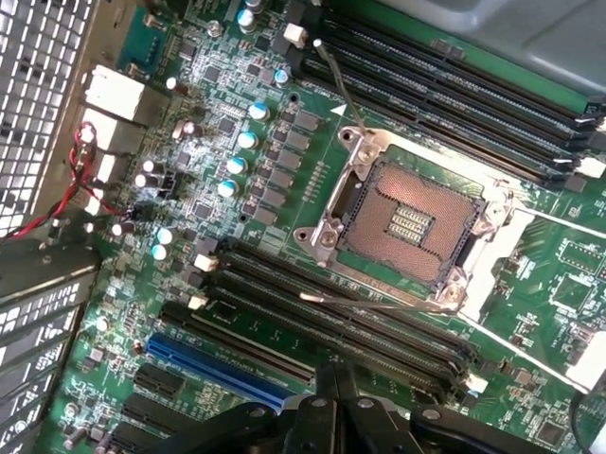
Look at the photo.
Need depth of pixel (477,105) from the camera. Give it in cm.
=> 17.8 cm
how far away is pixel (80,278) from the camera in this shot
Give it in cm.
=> 19.3 cm
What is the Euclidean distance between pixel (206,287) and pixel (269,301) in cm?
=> 3.3 cm
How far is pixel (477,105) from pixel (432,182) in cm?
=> 4.2 cm
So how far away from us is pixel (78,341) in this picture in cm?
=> 21.4 cm
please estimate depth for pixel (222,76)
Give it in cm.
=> 18.9 cm
